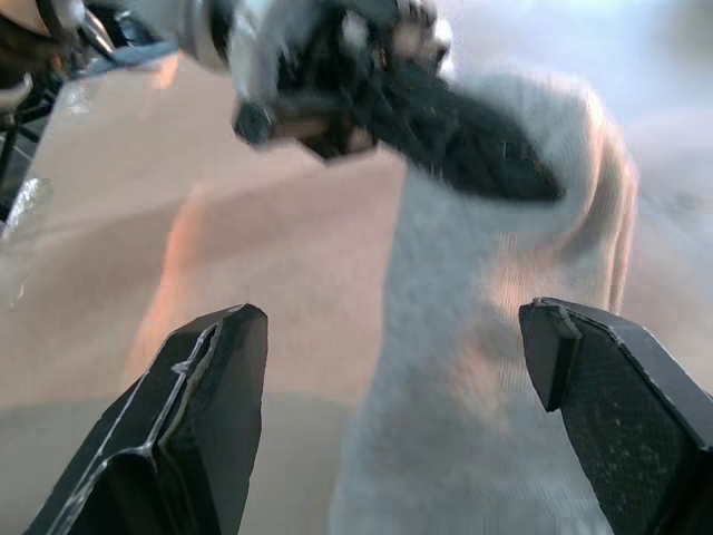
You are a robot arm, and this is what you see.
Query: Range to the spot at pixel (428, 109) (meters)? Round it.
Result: 0.13 meters
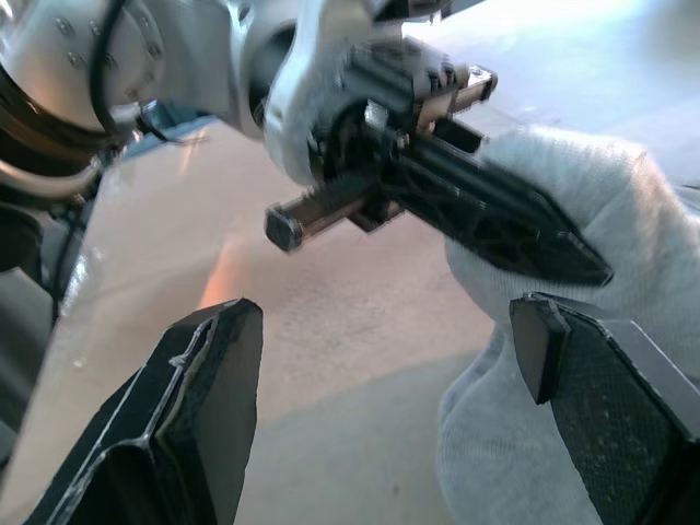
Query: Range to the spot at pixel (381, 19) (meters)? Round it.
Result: 0.14 meters
